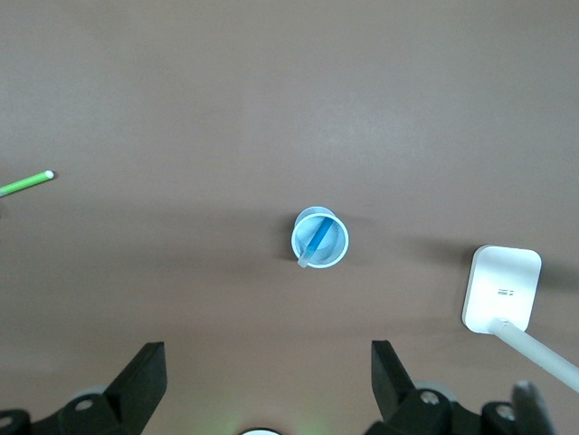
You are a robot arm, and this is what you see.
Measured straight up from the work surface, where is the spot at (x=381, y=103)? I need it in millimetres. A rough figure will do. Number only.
0
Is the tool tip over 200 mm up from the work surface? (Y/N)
Y
